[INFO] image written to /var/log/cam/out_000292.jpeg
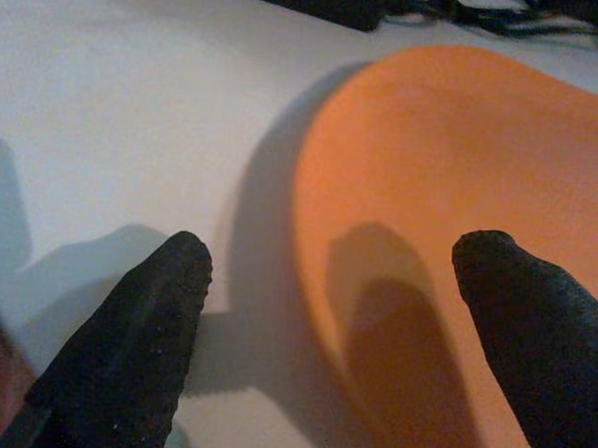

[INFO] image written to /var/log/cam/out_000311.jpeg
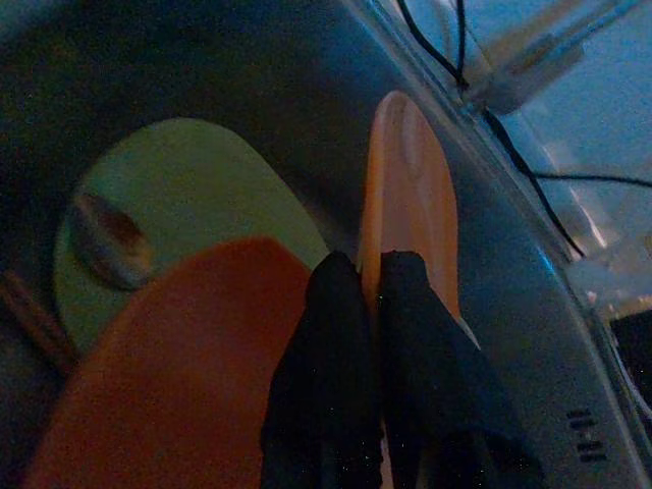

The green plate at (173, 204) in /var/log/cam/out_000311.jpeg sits 27 cm from the camera.
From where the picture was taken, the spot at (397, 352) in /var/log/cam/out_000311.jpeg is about 7 cm away.
